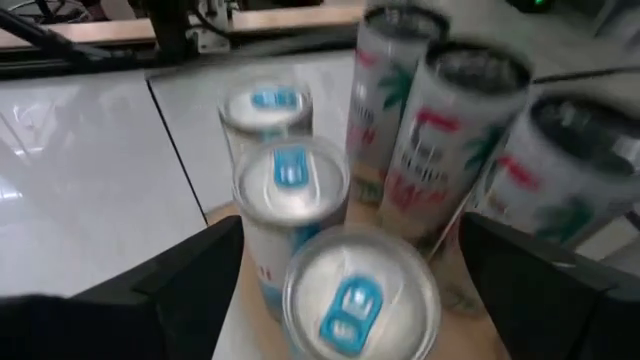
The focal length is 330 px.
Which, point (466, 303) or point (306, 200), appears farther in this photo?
point (466, 303)

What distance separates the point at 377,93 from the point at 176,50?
1.402 feet

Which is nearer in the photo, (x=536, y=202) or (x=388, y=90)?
(x=536, y=202)

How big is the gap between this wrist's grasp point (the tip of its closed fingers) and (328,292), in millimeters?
22

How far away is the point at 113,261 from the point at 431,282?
0.30 m

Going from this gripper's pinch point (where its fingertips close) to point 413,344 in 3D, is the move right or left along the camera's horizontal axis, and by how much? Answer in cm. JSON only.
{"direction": "right", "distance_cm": 2.0}

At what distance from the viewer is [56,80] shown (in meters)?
0.49

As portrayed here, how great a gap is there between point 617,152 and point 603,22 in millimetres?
3360

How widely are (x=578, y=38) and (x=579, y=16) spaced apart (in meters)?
0.46

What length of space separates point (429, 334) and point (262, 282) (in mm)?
111

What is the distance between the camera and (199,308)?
76 mm

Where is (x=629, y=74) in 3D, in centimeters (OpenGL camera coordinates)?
(198.9, 67.0, -205.1)

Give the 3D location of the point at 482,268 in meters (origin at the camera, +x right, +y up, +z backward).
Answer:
(0.047, -0.025, -0.091)

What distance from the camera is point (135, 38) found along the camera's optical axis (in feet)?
1.79

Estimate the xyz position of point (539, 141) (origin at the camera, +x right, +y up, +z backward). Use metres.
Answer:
(0.090, 0.016, -0.131)

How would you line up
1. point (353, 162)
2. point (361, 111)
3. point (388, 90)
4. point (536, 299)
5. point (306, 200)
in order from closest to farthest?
point (536, 299) → point (306, 200) → point (388, 90) → point (361, 111) → point (353, 162)

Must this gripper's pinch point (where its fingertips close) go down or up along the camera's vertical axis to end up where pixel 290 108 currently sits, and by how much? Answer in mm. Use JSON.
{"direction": "up", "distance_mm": 56}

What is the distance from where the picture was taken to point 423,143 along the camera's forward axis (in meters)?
0.18

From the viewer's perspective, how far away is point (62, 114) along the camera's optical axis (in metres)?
0.44

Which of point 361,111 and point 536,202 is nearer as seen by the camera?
point 536,202

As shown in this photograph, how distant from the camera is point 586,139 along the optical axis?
13.0 cm

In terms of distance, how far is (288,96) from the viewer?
180mm

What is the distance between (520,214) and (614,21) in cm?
334.0

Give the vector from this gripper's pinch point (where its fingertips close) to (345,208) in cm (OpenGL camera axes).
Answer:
(0.2, 0.6, -3.2)

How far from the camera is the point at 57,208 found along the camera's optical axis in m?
0.34

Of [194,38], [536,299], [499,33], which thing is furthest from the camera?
[499,33]

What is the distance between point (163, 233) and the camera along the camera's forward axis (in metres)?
0.32
